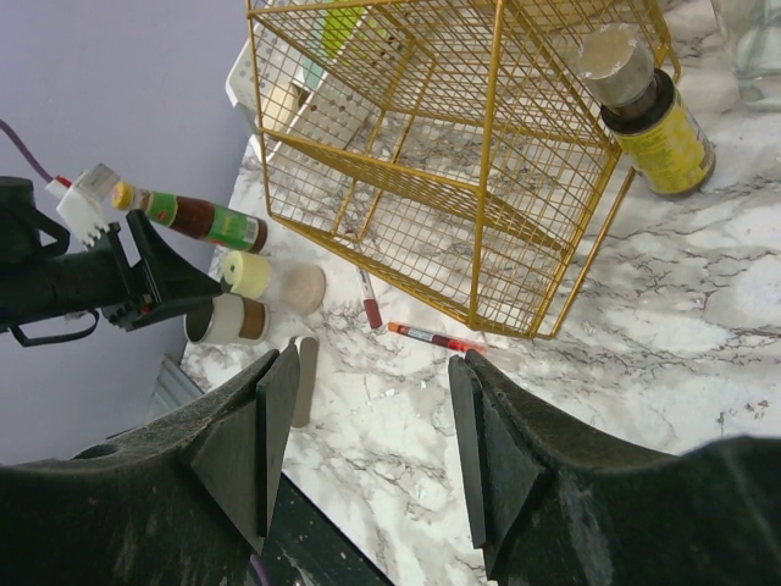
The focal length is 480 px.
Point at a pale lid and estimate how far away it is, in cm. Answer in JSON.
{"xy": [614, 57], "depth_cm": 21.5}
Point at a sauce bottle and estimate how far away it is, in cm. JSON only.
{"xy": [201, 220], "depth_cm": 60.7}
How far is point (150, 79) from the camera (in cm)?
69.7
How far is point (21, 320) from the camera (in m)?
0.396
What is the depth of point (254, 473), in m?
0.102
